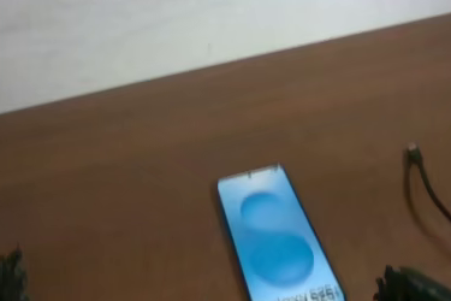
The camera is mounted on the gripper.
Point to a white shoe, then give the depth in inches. I can't answer that: there isn't a white shoe in the photo.
